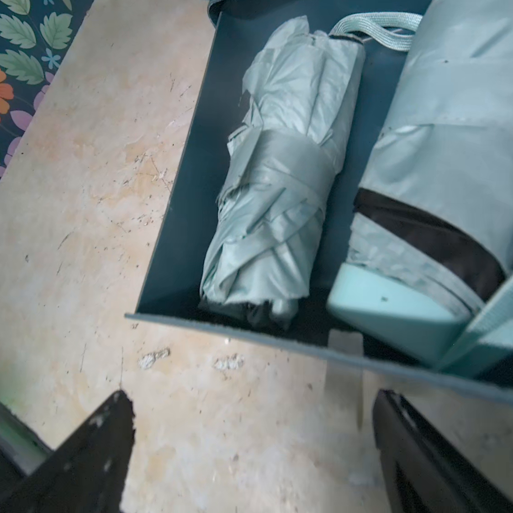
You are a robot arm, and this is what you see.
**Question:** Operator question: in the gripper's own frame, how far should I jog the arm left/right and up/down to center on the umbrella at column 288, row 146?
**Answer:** right by 0.8 in, up by 2.2 in

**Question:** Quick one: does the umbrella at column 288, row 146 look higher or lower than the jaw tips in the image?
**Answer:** higher

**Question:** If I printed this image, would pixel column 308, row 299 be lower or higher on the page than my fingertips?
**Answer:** higher

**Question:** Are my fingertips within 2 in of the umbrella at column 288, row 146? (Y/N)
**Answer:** N

